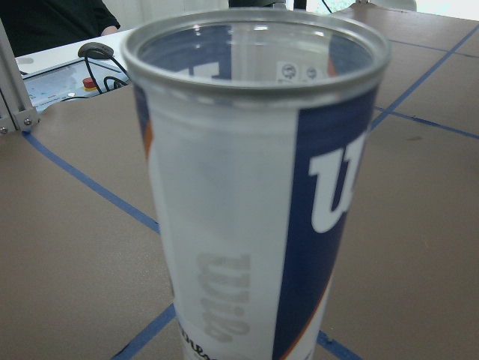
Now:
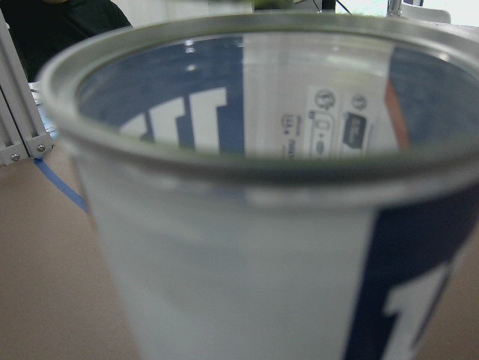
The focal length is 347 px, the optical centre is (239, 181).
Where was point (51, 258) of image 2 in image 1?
[49, 217]
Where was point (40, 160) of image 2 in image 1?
[28, 133]
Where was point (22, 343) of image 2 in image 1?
[32, 284]
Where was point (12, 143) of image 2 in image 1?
[0, 117]
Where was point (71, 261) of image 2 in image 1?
[69, 219]
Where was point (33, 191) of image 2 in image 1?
[24, 161]
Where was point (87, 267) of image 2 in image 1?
[84, 224]
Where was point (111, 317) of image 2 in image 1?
[110, 262]
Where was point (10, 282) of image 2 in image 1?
[14, 237]
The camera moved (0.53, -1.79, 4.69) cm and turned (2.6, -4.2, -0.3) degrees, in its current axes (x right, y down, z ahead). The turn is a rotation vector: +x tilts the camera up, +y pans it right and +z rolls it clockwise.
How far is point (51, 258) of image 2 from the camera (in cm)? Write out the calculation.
Same point in image 1: (49, 217)
Lens distortion: small
Corrected for the turn = (49, 217) rotated by (-2.6, 4.2, 0.3) degrees = (80, 231)
Parallax in x = 80 - 51 = 29 px
Pixels from centre = 80 - 239 = -159 px
Depth = (focal length * move right - pixels from centre * move ahead) / parallax = (347 * 0.53 - (-159) * 4.69) / 29 = (183.91 - (-745.71)) / 29 = 929.62 / 29 = 32.1 cm
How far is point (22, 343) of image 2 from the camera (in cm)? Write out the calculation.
Same point in image 1: (32, 284)
Lens distortion: small
Corrected for the turn = (32, 284) rotated by (-2.6, 4.2, 0.3) degrees = (62, 296)
Parallax in y = 296 - 343 = -47 px
Pixels from centre = 296 - 181 = 115 px
Depth = (focal length * move down - pixels from centre * move ahead) / parallax = (347 * (-1.79) - 115 * 4.69) / (-47) = (-621.13 - 539.35) / (-47) = -1160.48 / (-47) = 24.7 cm
